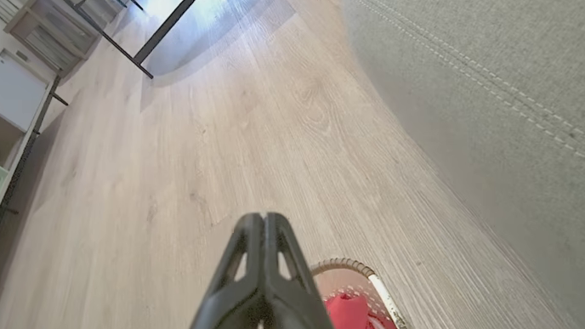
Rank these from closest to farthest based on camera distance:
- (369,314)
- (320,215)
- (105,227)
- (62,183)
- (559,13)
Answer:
1. (559,13)
2. (369,314)
3. (320,215)
4. (105,227)
5. (62,183)

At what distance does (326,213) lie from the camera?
74.9 cm

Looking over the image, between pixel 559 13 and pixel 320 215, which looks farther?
pixel 320 215

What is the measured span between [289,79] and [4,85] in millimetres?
2014

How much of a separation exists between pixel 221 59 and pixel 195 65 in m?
0.177

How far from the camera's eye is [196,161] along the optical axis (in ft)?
3.799

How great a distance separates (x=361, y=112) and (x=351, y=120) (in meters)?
0.025

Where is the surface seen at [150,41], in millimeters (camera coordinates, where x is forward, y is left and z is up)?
(1818, 631, 550)

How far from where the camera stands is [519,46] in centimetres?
25.3

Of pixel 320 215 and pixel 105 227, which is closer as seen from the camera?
pixel 320 215

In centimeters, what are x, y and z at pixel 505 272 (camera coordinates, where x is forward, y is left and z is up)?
(52.2, -25.2, -12.8)

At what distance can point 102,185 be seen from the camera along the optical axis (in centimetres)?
152.1

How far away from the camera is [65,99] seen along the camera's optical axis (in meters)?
2.926

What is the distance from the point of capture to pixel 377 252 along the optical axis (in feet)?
2.113

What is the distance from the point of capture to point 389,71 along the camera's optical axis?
40.1cm

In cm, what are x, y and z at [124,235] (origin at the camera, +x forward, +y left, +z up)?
(119.0, 48.8, -20.5)

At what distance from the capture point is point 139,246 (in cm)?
109.6

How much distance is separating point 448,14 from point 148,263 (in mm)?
929

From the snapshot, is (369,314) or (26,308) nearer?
(369,314)

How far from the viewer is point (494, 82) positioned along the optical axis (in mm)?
266

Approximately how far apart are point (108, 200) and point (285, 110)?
77.4 cm

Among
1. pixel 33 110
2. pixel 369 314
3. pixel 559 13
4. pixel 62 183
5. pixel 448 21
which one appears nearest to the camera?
pixel 559 13

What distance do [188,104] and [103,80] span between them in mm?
1384
